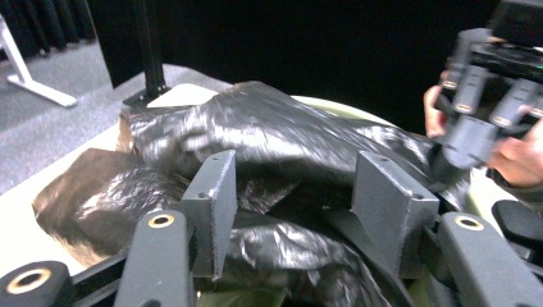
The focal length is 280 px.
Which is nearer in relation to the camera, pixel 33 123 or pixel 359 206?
pixel 359 206

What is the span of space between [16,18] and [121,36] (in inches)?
37.66

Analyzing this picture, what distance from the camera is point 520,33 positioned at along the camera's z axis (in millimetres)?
174

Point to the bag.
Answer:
[269, 128]

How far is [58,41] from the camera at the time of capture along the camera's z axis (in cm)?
203.6

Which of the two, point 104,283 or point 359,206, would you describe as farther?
point 359,206

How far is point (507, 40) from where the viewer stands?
18.0 cm

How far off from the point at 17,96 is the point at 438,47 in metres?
2.167

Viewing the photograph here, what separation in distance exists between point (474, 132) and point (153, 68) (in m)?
1.684

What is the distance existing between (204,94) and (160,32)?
1148 mm

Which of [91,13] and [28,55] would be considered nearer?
[91,13]

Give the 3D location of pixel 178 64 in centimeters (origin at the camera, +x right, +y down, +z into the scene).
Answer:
(-54.5, -52.3, 162.6)

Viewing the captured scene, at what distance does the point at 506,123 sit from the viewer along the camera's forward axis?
0.156m

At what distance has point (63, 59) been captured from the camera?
1.985 m

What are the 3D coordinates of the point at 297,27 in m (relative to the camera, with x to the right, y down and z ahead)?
(0.115, -0.555, 1.218)

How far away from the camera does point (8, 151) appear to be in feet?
4.195

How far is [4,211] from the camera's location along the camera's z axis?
345 millimetres

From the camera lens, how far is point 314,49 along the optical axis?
123.9 centimetres
